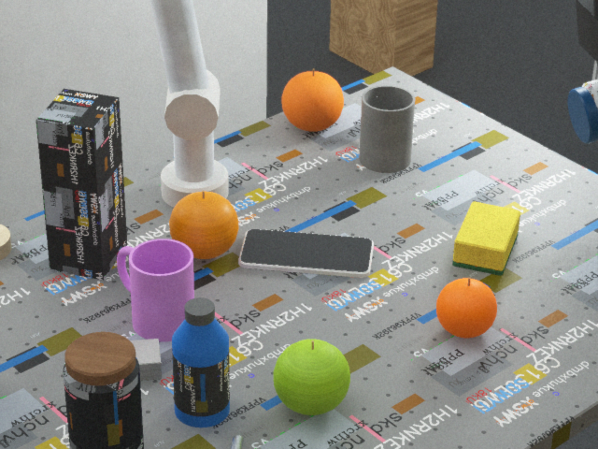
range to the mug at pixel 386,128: 1.93 m.
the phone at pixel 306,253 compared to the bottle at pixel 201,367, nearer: The bottle.
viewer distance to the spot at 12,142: 2.19 m.
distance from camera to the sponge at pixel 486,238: 1.77 m.
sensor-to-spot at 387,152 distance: 1.95 m.
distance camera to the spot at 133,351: 1.42 m.
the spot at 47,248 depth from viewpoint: 1.81 m.
